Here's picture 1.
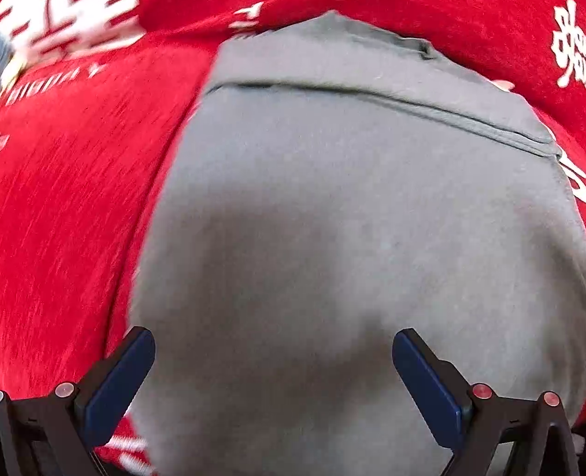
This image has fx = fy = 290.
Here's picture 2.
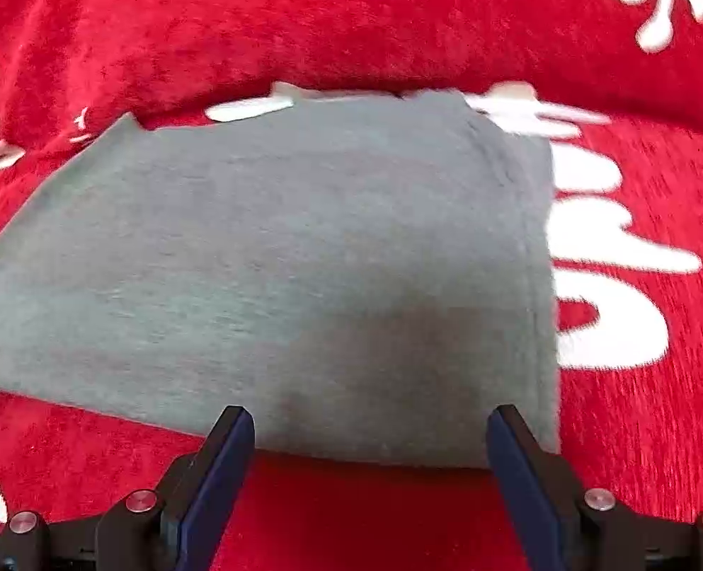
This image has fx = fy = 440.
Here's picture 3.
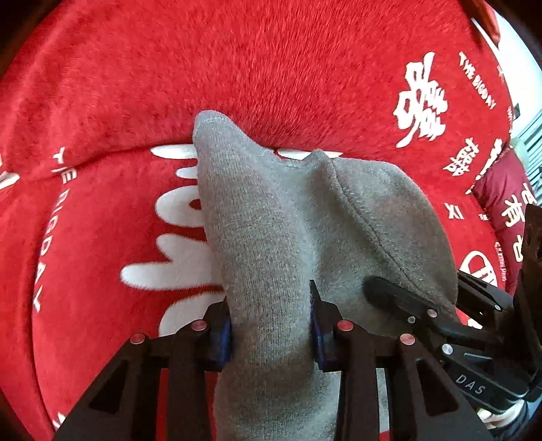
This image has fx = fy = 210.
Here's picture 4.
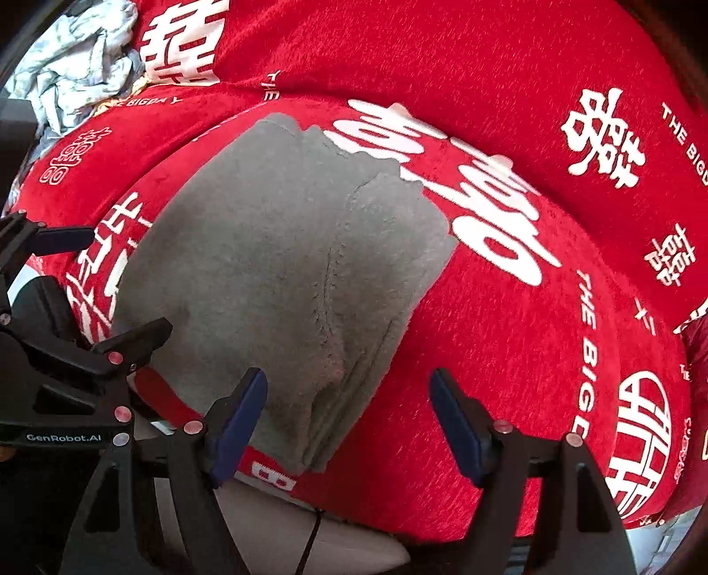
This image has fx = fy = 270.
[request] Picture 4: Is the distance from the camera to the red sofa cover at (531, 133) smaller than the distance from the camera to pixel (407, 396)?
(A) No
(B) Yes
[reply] (A)
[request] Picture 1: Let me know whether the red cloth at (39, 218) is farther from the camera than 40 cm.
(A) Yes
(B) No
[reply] (B)
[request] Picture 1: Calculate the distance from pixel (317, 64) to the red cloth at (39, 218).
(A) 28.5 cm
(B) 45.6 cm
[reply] (A)
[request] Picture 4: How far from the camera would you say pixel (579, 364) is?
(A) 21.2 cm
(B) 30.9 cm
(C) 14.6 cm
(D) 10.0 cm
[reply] (A)
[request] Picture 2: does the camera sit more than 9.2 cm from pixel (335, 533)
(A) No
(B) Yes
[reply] (B)
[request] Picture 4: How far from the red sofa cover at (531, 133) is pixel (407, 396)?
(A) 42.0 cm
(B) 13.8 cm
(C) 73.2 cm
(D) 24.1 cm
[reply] (A)
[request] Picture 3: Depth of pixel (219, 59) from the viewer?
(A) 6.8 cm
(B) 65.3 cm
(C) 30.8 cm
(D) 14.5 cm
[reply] (D)
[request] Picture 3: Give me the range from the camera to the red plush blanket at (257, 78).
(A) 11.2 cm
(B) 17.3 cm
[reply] (B)
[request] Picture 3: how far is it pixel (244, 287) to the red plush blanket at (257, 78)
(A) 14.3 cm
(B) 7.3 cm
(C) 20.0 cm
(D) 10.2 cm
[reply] (C)
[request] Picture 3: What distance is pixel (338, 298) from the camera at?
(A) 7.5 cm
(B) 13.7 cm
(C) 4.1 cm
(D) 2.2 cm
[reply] (B)
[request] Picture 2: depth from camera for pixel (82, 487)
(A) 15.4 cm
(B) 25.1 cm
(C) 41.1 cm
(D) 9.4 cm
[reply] (A)
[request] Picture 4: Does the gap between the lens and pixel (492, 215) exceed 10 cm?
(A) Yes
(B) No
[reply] (A)
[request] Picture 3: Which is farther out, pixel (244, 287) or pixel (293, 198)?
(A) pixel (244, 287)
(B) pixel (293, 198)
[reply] (B)
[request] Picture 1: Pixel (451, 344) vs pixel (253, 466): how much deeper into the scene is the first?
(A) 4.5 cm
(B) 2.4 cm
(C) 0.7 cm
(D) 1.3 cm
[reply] (B)
